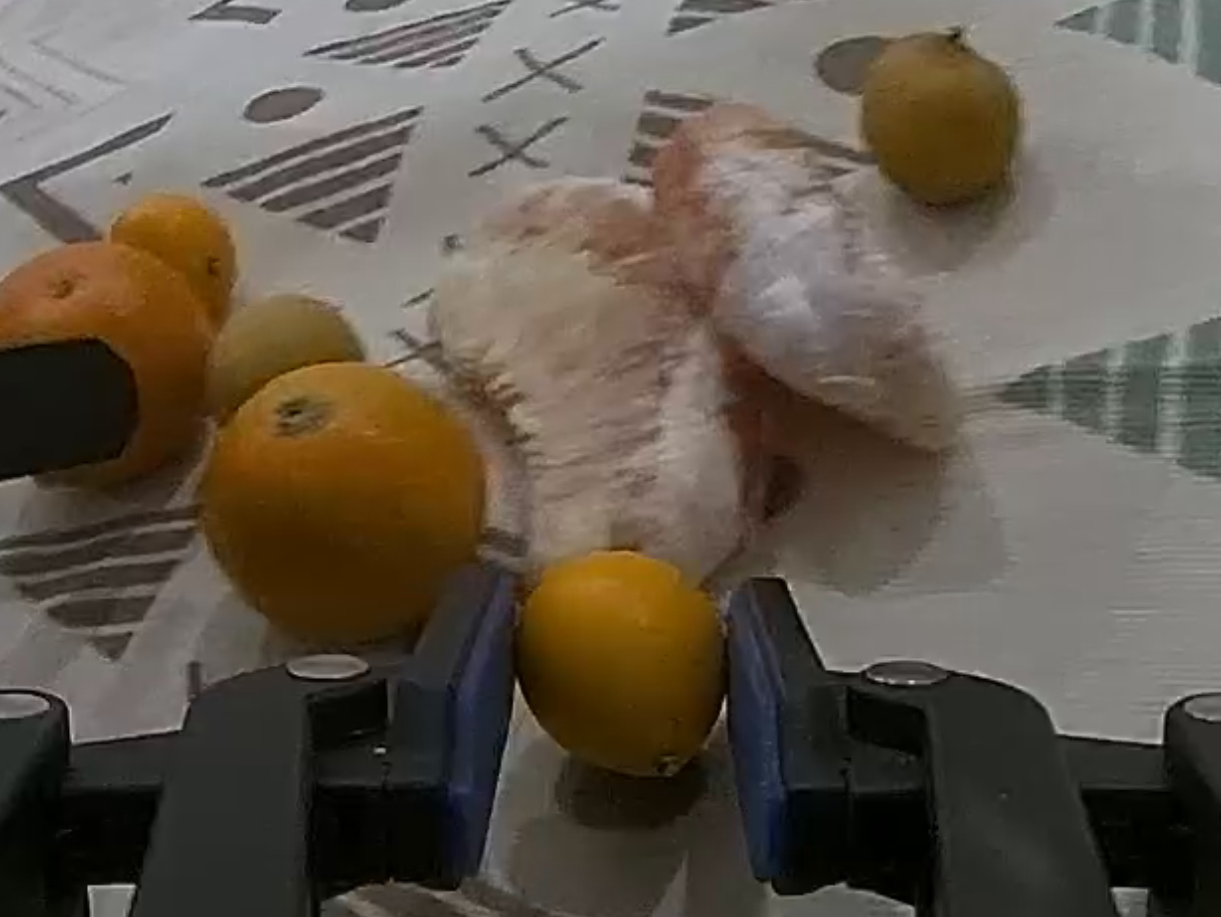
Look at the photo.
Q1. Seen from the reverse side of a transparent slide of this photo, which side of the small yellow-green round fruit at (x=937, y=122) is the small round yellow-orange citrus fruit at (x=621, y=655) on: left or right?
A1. Right

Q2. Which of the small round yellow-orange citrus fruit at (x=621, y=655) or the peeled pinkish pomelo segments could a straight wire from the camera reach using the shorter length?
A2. The small round yellow-orange citrus fruit

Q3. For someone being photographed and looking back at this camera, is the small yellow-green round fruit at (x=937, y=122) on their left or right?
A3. Left

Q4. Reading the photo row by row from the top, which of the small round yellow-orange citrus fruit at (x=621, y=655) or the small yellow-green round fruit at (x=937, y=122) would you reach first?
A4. The small yellow-green round fruit

